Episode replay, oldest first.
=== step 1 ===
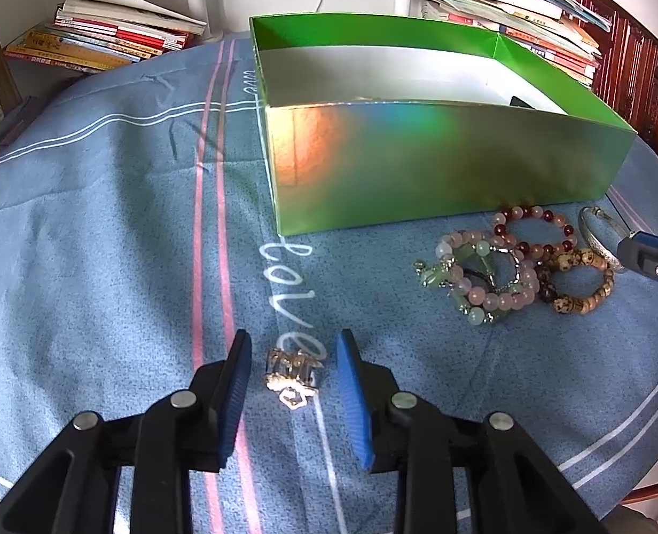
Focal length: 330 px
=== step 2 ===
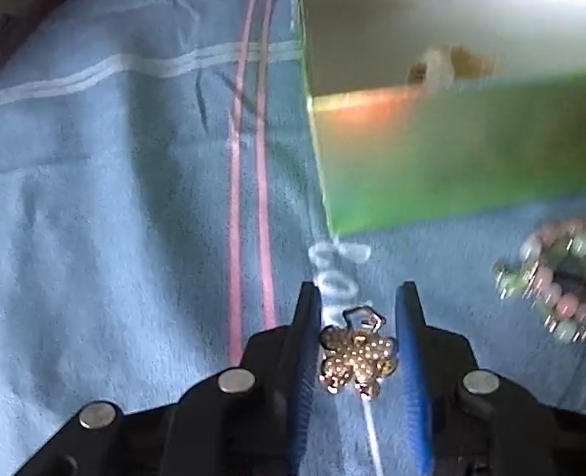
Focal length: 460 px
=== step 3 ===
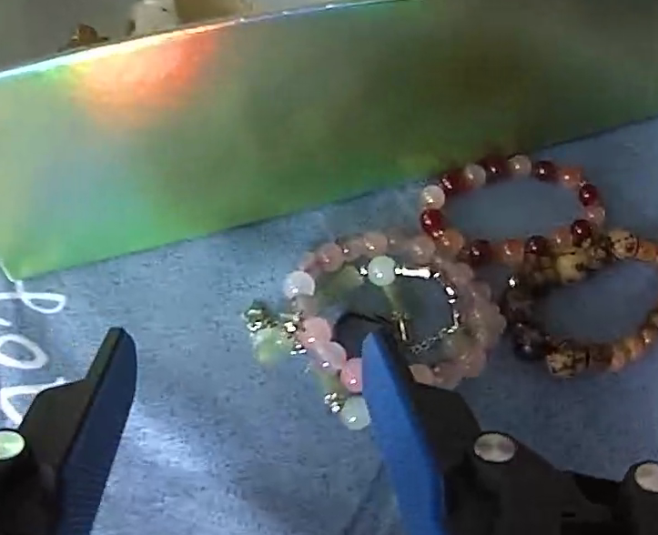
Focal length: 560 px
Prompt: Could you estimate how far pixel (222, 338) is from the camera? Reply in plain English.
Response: Depth: 14.8 cm.

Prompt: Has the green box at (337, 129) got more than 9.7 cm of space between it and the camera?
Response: Yes

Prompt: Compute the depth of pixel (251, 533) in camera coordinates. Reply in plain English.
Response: About 12.1 cm from the camera.

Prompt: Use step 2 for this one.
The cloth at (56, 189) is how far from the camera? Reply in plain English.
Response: Roughly 25.3 cm from the viewpoint.

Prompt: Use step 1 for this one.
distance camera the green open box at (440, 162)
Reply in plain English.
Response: Looks like 14.5 cm.

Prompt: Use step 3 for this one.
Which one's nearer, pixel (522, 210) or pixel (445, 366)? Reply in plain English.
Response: Pixel (445, 366), it seems.

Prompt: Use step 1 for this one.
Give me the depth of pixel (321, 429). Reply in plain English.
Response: 11.4 cm or so.

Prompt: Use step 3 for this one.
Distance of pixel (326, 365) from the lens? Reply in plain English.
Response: The depth is 13.7 cm.

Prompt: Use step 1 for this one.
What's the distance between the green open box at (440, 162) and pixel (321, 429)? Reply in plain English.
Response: Around 12.8 cm, point to point.

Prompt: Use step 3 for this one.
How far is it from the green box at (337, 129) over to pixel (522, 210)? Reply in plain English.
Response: Roughly 7.6 cm in a straight line.

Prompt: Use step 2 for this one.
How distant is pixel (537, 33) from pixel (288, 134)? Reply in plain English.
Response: Close to 19.3 cm.

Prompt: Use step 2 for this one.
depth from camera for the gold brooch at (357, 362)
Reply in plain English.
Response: Approximately 12.9 cm.

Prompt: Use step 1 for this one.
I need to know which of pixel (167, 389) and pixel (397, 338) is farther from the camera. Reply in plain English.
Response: Pixel (397, 338) is deeper.

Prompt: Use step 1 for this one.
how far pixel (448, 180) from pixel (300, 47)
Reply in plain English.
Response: My estimate is 20.4 cm.

